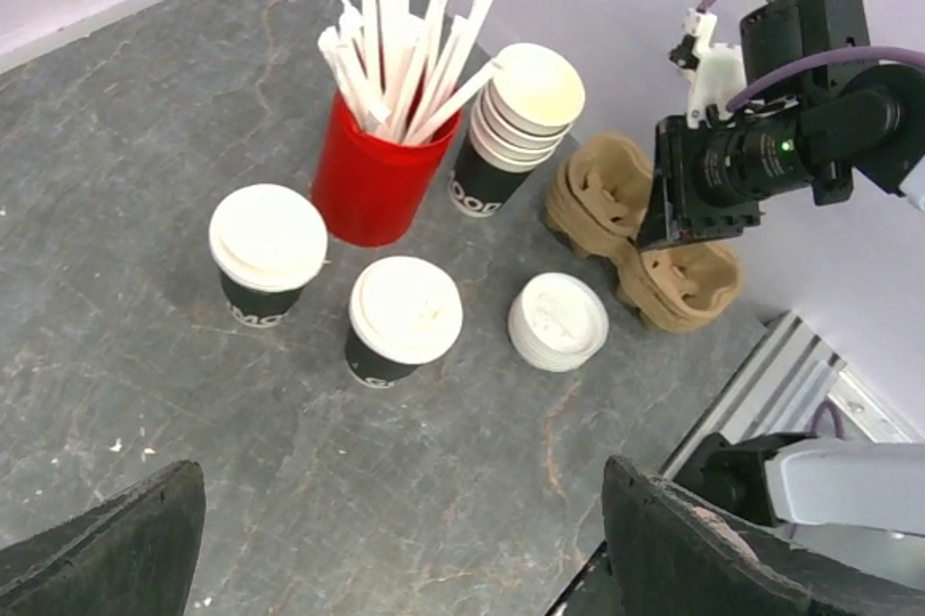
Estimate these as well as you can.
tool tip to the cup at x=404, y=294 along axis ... 12 inches
